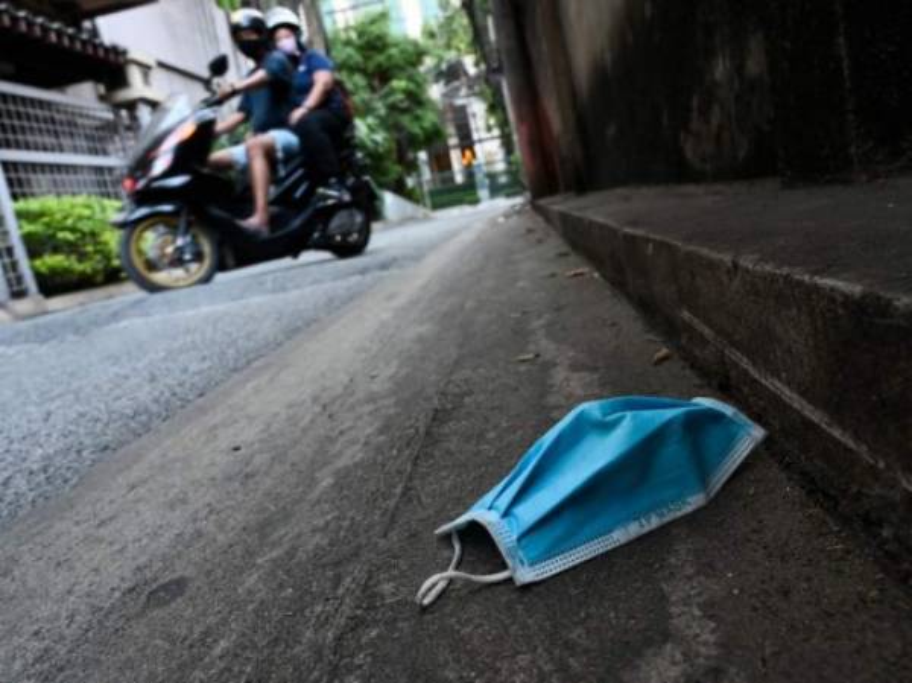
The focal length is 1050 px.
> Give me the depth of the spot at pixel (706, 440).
59.4cm.
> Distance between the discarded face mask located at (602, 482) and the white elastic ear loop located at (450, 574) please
9.8cm.
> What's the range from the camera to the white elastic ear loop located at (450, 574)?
57.9cm.
